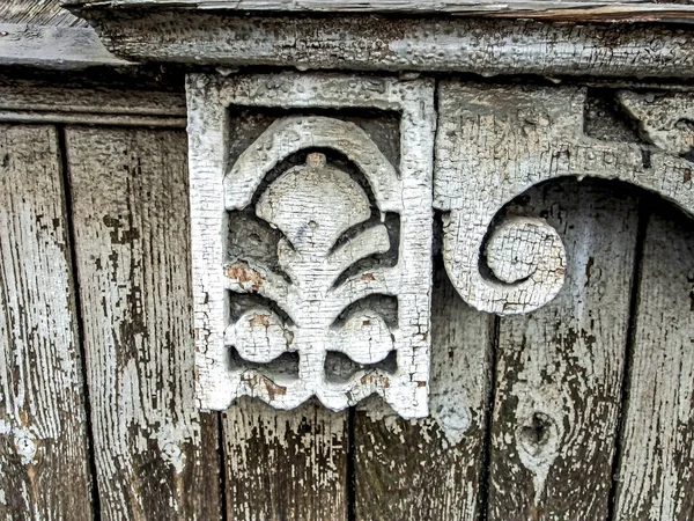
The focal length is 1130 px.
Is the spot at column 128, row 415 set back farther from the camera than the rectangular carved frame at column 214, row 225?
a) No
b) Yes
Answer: b
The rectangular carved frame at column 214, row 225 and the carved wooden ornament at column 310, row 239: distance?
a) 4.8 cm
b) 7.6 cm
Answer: b
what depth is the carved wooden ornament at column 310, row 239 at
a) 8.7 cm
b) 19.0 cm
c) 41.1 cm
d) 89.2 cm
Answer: d
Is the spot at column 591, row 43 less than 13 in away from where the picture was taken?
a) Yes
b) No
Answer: b
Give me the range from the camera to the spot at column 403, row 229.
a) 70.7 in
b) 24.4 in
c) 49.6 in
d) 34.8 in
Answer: d
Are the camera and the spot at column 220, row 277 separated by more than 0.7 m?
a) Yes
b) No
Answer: a
